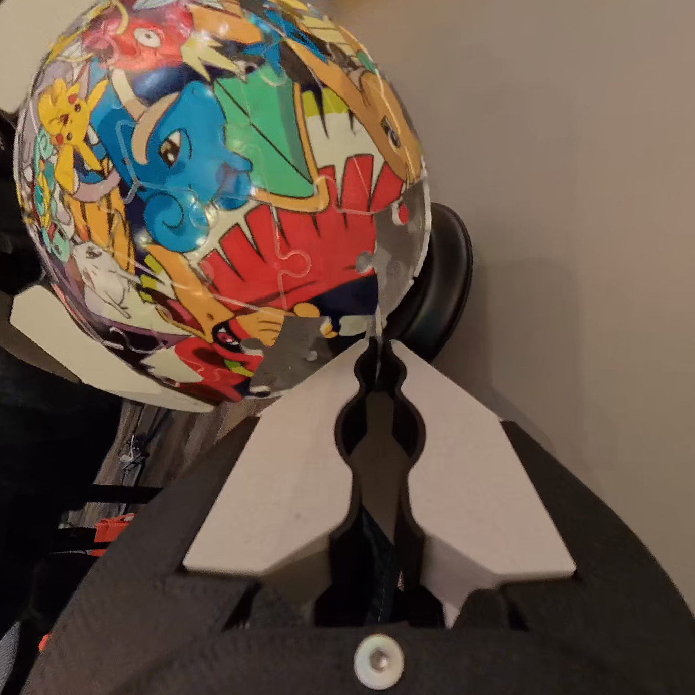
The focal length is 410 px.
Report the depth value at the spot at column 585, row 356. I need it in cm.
about 11.5 cm
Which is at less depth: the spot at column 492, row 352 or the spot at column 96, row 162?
the spot at column 96, row 162
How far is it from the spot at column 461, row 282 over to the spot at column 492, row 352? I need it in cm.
about 3.0 cm
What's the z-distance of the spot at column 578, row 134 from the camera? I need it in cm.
about 14.0 cm
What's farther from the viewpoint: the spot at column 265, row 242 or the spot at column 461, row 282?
the spot at column 461, row 282
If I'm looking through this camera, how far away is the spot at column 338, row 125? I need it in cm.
about 10.2 cm
